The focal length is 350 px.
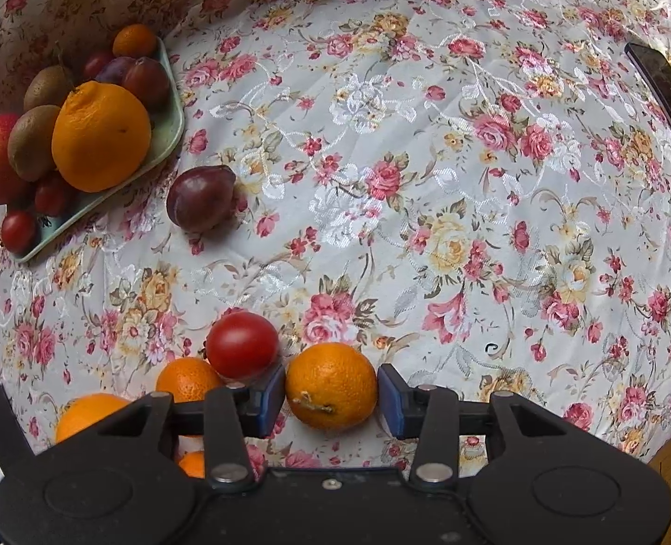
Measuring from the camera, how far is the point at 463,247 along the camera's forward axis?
0.595ft

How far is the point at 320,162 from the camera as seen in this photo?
7.65 inches

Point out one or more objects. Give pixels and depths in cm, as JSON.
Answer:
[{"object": "red tomato", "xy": [242, 345], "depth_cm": 15.2}, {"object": "small tangerine", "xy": [331, 385], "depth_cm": 12.4}, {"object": "dark plum", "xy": [200, 197], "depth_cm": 16.7}, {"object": "floral tablecloth", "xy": [418, 190], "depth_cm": 18.8}]

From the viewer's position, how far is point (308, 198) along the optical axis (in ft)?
0.62

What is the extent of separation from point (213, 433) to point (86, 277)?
0.625 ft

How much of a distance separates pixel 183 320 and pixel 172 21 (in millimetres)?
245

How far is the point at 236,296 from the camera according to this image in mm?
184

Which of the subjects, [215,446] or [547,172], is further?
[547,172]

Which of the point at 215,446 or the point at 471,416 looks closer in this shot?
the point at 215,446

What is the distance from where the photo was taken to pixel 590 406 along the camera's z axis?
16.1 centimetres

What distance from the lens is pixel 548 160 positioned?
0.19 meters

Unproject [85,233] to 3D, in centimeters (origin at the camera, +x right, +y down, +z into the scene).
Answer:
(-17.4, -2.9, 19.8)

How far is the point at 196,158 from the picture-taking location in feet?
0.64

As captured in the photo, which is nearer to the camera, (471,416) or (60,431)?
(471,416)

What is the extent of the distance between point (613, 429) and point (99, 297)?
1.141 ft

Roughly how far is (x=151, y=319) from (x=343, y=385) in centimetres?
12.7

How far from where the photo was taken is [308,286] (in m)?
0.18

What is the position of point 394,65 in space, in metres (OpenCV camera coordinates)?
(0.040, -0.141, 0.206)
